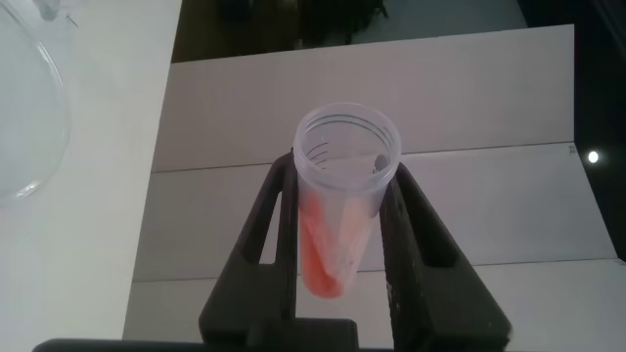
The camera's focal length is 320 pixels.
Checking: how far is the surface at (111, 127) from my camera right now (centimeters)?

Around 30.5 cm.

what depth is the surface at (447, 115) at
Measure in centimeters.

Around 116.4 cm.

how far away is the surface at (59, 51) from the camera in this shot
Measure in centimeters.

Around 25.3 cm.

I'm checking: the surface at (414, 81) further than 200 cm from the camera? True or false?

False.

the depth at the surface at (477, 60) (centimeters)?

Around 114.9 cm.

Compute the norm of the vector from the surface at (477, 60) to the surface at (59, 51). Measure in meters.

Around 1.254 m.

